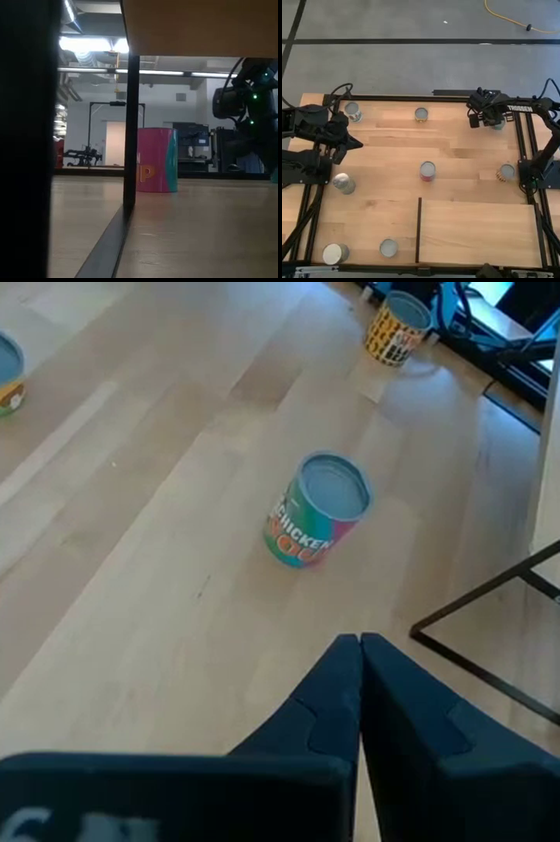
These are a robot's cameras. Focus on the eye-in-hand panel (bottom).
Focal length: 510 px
In camera coordinates, the red-labelled can seen at (x=313, y=511) has a depth of 0.380 meters.
The side-to-side move that centers the gripper on the red-labelled can seen at (x=313, y=511) is 0.007 meters left.
